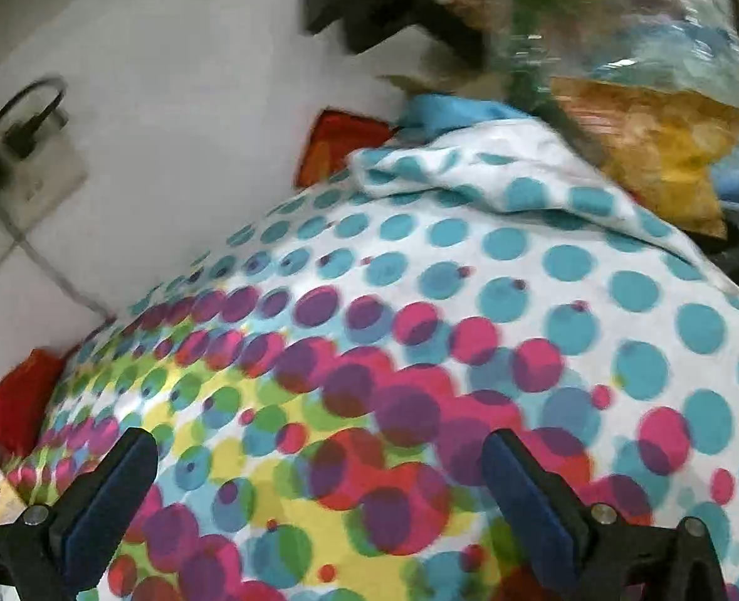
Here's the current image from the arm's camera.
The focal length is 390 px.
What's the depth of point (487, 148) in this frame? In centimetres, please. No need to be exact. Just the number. 20
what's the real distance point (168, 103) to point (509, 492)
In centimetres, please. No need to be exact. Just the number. 30
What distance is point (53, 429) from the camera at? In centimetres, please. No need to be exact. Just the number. 21
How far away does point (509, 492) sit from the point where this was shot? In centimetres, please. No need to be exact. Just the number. 9
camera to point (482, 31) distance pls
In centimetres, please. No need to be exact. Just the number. 25
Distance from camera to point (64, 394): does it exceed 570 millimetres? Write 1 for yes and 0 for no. 0
